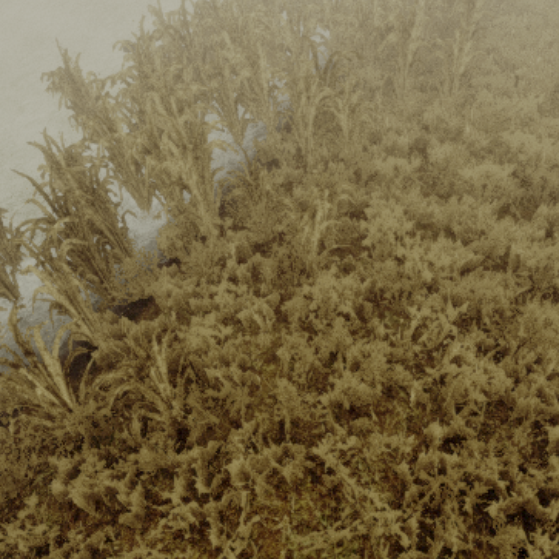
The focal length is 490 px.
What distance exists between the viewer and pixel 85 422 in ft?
14.9

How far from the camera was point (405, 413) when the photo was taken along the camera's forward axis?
16.0 ft

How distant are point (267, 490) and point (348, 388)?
3.78 ft

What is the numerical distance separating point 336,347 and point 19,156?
768cm

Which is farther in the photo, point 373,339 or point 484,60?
point 484,60

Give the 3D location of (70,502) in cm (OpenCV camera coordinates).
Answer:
(-192, 200, 463)

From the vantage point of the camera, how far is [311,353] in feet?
16.5

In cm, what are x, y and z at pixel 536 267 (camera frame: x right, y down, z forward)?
(277, -17, 554)

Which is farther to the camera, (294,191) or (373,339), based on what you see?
(294,191)

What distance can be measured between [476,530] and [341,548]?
3.53ft

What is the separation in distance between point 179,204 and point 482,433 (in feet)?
13.2

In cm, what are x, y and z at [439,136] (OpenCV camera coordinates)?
(234, -214, 721)

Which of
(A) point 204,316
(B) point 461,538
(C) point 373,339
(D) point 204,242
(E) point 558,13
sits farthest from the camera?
(E) point 558,13

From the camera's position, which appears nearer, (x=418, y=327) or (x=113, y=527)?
(x=113, y=527)

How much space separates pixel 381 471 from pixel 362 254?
2231 mm

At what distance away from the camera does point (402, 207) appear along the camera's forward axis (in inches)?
243

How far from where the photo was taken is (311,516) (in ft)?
14.4

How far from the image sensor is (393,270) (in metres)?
5.43

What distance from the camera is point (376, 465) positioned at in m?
4.60

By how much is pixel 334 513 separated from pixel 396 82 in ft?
19.7

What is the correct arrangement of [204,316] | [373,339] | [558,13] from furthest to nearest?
1. [558,13]
2. [204,316]
3. [373,339]

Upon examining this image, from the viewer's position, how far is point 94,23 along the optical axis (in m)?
13.5

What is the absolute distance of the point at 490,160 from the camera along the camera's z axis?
6.41 m
